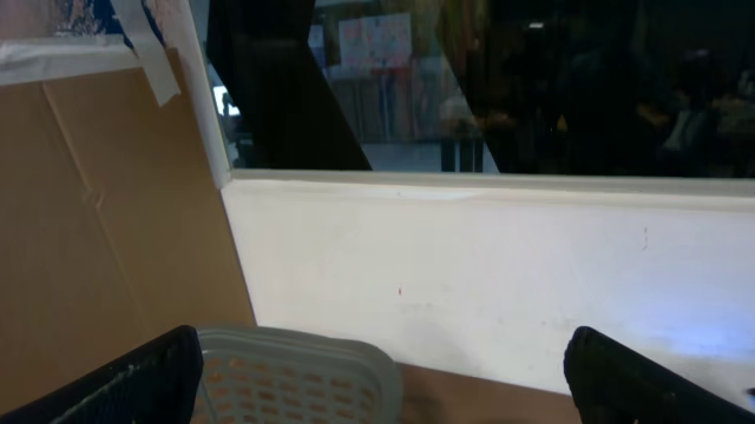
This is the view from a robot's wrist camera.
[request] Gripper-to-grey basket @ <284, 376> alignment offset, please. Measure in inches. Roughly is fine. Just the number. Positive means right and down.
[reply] -4, 12
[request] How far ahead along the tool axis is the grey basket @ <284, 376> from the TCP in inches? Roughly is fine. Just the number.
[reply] 10
